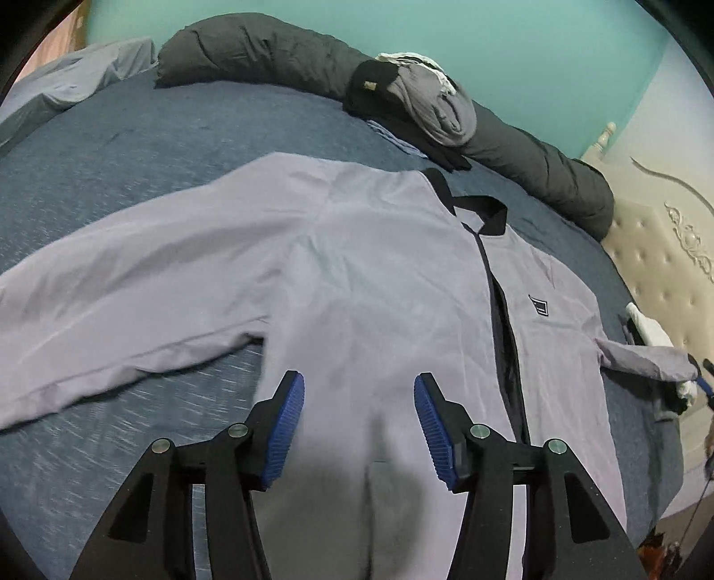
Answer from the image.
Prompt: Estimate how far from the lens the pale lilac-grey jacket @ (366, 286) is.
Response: 8.6 inches

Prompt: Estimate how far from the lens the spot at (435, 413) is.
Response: 3.4 inches

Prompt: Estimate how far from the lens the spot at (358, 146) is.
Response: 17.3 inches

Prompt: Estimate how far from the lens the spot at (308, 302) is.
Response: 7.1 inches

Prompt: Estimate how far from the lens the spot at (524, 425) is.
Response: 8.2 inches

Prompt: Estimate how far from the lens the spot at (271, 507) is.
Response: 4.6 inches

